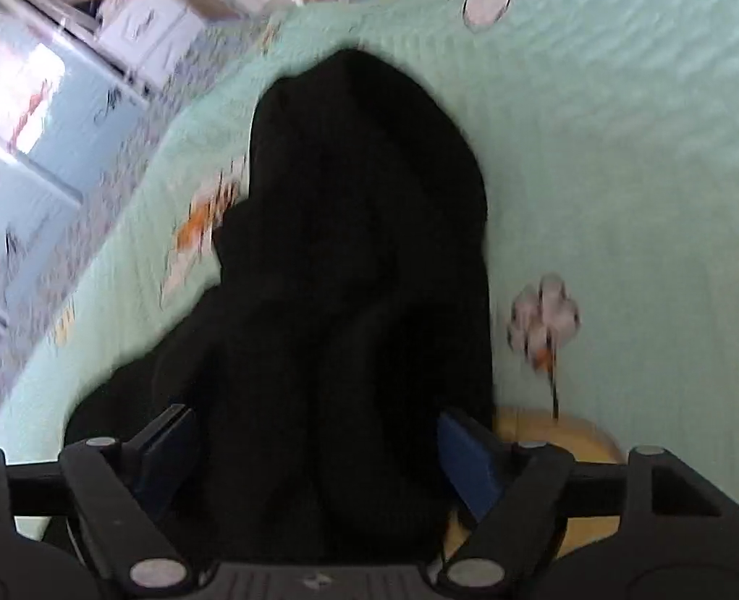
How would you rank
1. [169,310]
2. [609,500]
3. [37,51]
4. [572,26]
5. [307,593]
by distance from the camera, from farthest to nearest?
[37,51] → [169,310] → [572,26] → [609,500] → [307,593]

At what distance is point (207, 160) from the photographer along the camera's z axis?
23.39 inches

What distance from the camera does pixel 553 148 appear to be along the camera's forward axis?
215mm

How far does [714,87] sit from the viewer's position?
0.536ft

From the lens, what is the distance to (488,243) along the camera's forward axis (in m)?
0.205

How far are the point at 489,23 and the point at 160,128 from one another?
967 mm

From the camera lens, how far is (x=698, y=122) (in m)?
0.164

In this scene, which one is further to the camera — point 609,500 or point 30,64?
point 30,64

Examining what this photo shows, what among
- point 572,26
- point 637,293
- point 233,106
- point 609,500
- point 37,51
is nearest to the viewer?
point 609,500

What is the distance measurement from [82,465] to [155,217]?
0.619 meters

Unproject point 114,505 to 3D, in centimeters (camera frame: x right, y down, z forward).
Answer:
(-3.5, 3.0, 6.6)

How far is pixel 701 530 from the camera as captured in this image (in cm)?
6.1

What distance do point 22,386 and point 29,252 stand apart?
1703mm

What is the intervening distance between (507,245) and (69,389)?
1.803ft

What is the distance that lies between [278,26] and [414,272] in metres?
0.640

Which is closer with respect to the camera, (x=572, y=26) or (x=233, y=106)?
(x=572, y=26)

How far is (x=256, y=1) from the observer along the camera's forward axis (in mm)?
3936

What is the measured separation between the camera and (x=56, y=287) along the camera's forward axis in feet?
3.295

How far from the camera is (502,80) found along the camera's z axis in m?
0.258

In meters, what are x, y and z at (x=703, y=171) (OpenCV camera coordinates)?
(0.115, -0.043, 0.156)

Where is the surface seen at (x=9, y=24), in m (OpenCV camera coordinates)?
(-1.531, -1.194, 1.723)

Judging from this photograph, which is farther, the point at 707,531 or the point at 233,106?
the point at 233,106

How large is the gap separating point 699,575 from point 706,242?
0.404 feet
